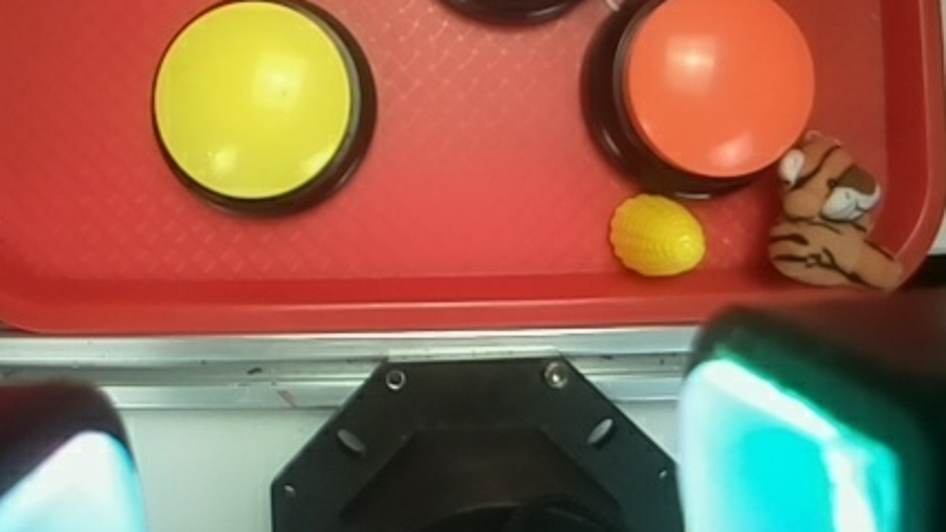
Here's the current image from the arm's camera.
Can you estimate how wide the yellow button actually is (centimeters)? 7.1
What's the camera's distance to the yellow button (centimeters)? 25.5
